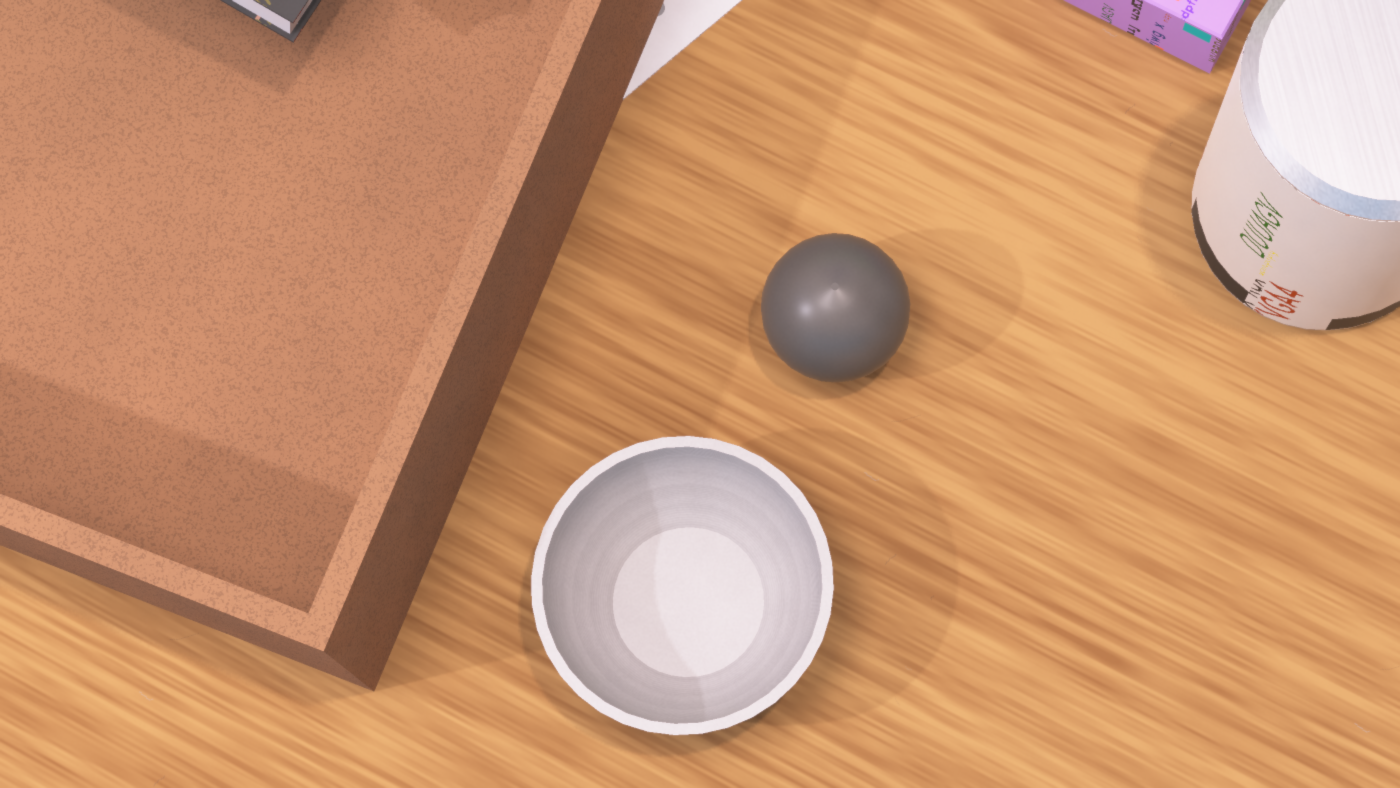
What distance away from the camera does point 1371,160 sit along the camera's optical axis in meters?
0.67

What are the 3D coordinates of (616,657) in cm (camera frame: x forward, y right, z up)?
(75.1, -2.4, -7.5)

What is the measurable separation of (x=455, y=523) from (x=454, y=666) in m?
0.04

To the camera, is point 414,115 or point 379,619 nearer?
point 379,619

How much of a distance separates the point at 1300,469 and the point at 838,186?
0.520ft

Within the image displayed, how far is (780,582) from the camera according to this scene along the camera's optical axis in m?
0.75

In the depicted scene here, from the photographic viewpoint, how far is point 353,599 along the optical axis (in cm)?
69.8

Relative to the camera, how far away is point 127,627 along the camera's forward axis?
0.77 m

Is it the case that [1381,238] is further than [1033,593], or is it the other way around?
[1033,593]

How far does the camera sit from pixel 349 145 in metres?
0.80

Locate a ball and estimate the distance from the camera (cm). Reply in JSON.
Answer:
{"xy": [835, 307], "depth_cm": 73.6}

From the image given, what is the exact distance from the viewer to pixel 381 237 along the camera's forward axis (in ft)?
2.59

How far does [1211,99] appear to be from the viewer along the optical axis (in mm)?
790

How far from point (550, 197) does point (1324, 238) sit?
8.48 inches

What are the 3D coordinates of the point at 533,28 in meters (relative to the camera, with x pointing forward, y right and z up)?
(0.804, -0.051, 0.111)

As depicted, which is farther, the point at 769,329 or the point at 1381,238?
the point at 769,329

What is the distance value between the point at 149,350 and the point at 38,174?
0.220 feet

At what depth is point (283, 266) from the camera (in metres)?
0.79
